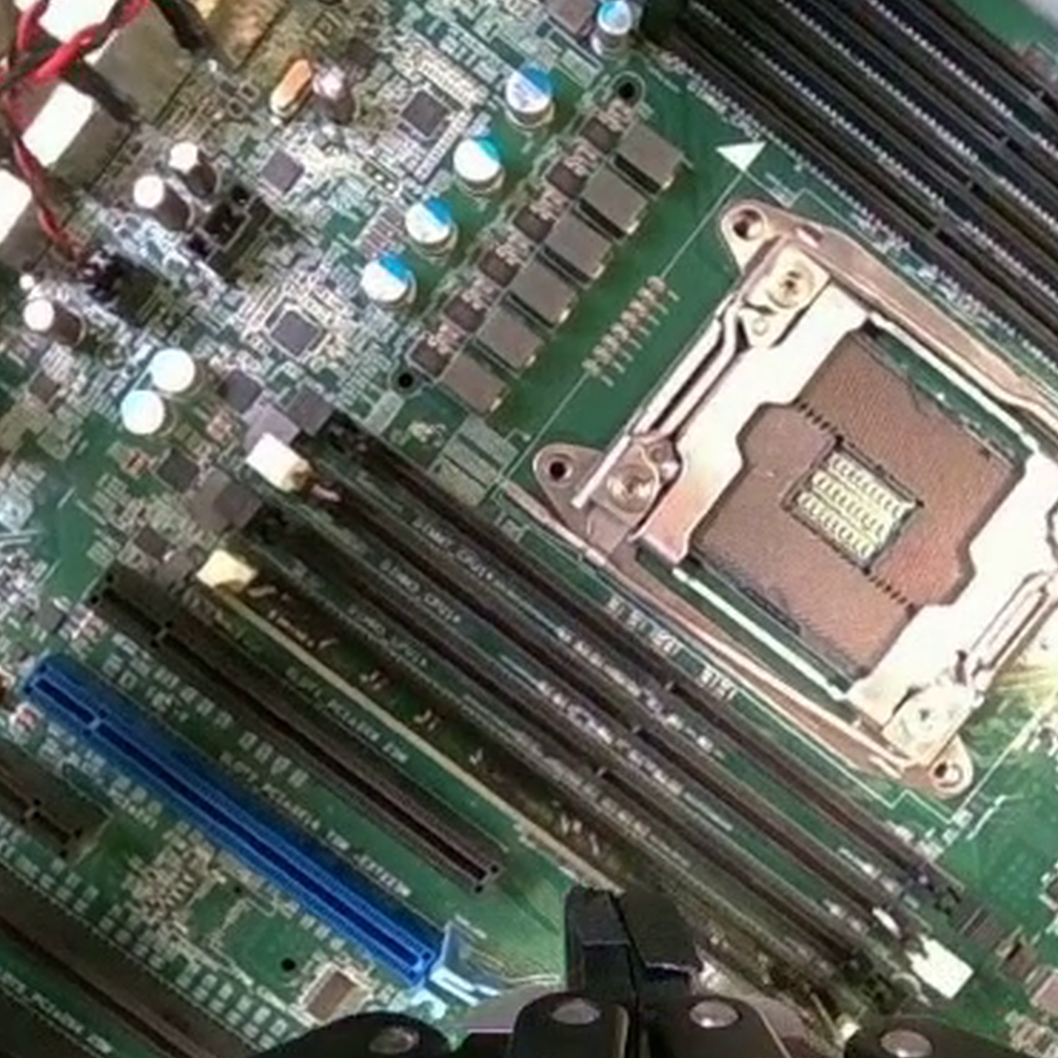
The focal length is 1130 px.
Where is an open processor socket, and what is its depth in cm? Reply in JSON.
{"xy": [851, 500], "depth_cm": 20.9}
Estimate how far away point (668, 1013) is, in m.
0.116
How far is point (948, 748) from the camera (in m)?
0.213
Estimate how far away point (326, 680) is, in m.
0.210
